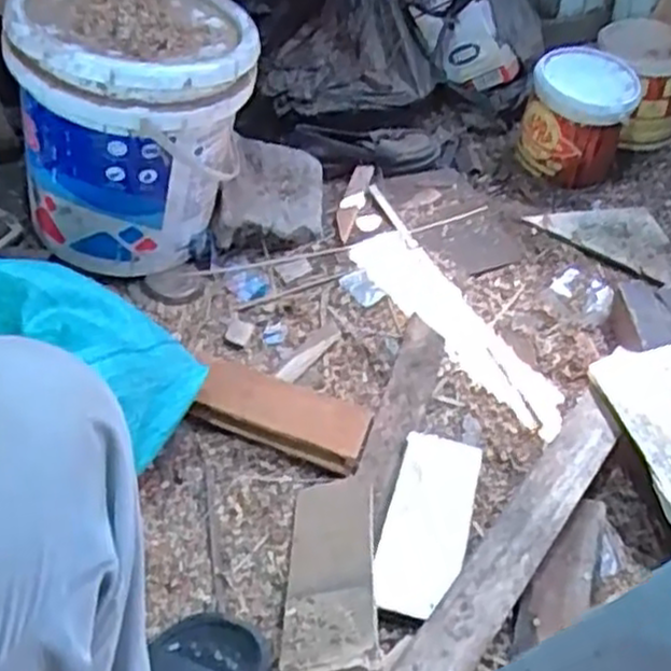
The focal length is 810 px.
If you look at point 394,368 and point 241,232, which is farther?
point 241,232

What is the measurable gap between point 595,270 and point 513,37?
1.583 ft

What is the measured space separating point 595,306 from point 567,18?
74.6 cm

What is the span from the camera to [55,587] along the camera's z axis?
0.387m

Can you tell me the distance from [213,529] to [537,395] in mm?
443

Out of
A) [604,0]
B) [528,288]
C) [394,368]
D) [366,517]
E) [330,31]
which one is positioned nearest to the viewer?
[366,517]

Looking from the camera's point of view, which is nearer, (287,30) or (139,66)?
(139,66)

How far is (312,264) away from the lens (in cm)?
122.2

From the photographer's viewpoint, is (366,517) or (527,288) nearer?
(366,517)

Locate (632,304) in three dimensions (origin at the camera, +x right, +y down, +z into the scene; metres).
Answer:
(0.409, -0.042, 1.080)

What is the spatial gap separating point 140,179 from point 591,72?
28.79 inches

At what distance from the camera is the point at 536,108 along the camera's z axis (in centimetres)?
127.6

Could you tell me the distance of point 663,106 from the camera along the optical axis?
4.348ft

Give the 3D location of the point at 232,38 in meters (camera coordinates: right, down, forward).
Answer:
(-0.135, -0.388, 1.034)

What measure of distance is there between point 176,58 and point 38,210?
0.333 m

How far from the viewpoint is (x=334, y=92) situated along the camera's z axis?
4.527 ft

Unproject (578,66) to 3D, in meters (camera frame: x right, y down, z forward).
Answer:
(0.396, -0.437, 1.253)

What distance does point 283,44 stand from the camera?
1.426 meters

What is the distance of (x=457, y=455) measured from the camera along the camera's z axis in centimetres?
96.4

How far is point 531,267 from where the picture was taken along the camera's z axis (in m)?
1.219

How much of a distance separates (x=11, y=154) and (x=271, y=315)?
20.04 inches

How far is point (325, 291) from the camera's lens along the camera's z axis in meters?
1.178

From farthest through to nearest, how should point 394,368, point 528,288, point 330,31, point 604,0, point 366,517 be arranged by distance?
point 604,0 > point 330,31 > point 528,288 > point 394,368 > point 366,517
